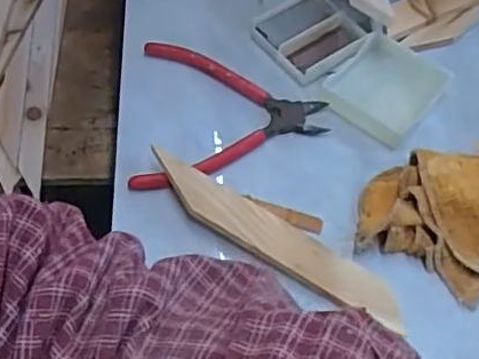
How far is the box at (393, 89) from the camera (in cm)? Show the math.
Edge pixels: (344, 62), (426, 115)
Physical size parallel to the image plane ≈ 7.4 cm
Size in the image = √((426 − 344)² + (115 − 62)²) = 98 px
Focal length ≈ 650 px
Depth = focal length × physical size ÷ size in the image = 650 × 7.4 ÷ 98 = 49.1 cm
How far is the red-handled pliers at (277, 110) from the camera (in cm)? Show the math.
Edge pixels: (128, 187), (326, 103)
Physical size parallel to the image plane ≈ 15.9 cm
Size in the image = √((326 − 128)² + (187 − 103)²) = 215 px
Depth = focal length × physical size ÷ size in the image = 650 × 15.9 ÷ 215 = 48.1 cm
